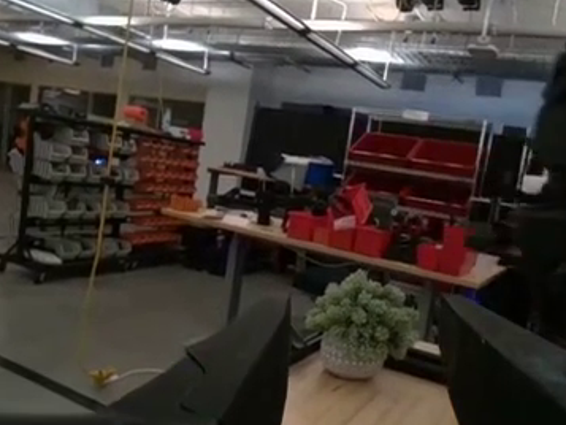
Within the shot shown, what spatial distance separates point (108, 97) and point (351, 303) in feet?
18.091

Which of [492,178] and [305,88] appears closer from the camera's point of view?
[492,178]

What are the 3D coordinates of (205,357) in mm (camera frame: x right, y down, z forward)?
(-11, 21, 75)

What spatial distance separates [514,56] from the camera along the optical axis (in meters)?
4.433

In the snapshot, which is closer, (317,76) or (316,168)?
(316,168)

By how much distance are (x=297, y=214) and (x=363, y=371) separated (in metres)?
2.018

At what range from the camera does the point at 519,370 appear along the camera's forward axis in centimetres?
7.0

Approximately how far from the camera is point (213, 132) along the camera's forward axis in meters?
5.945

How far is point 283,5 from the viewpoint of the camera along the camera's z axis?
4.845 metres

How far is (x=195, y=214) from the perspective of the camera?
9.884 feet

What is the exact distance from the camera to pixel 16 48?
5849 millimetres

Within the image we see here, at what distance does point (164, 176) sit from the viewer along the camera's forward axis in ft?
17.267

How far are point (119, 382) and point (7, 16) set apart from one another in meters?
4.812

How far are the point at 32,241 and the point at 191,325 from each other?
154.5 centimetres

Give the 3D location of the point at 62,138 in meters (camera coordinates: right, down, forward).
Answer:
(-1.717, -0.574, 4.199)

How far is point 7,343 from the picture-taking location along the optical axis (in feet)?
9.330

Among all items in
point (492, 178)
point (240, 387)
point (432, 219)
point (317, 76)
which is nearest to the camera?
point (240, 387)

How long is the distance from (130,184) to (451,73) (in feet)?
10.862

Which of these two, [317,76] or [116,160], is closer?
[116,160]

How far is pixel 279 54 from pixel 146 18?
1422 mm

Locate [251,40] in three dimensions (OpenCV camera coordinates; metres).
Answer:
(-0.318, -1.795, 5.483)

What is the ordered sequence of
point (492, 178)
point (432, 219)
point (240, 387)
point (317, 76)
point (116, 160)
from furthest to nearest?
point (317, 76) > point (116, 160) > point (492, 178) > point (432, 219) > point (240, 387)

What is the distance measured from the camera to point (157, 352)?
9.763ft
